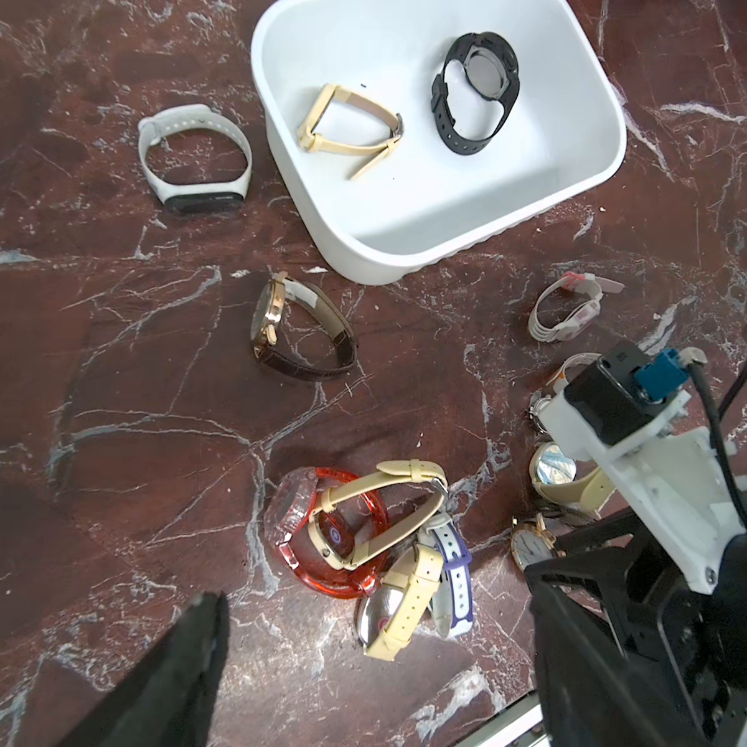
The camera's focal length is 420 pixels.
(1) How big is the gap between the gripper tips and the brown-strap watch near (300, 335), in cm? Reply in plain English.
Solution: 20.1 cm in a straight line.
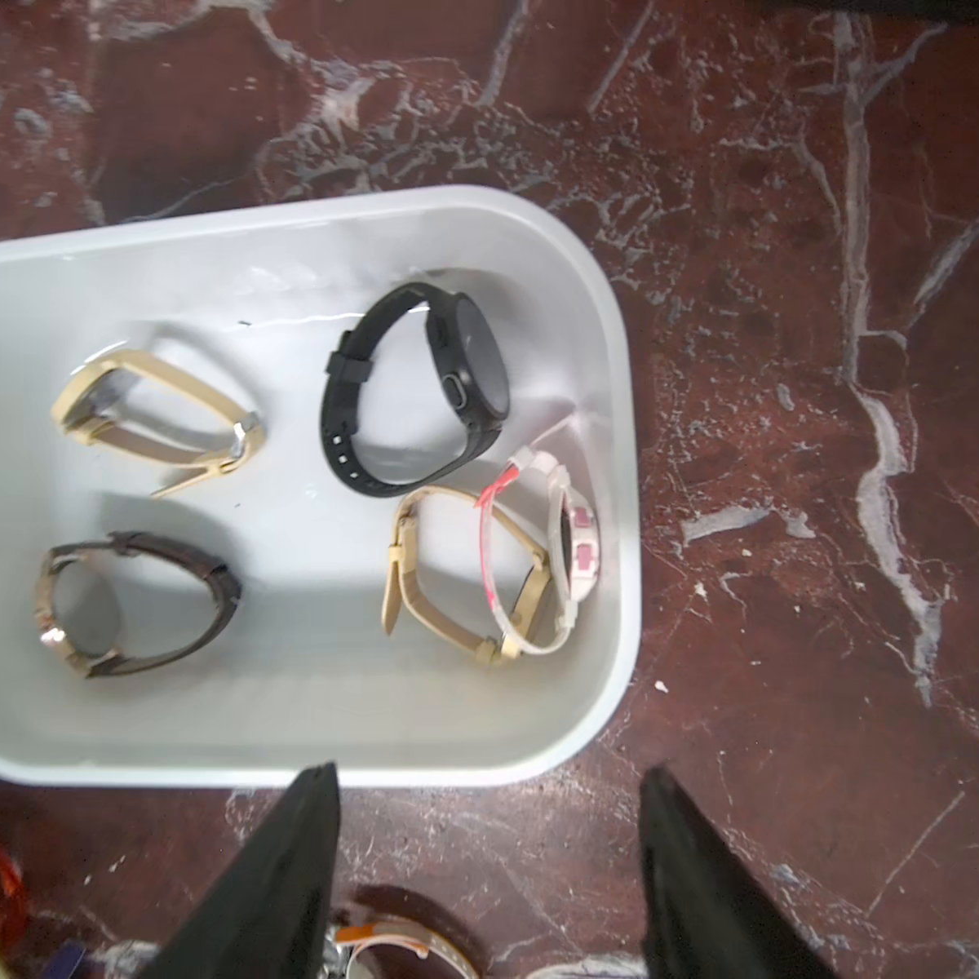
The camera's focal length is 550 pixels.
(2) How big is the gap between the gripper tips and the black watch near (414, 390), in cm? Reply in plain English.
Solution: 15.5 cm in a straight line.
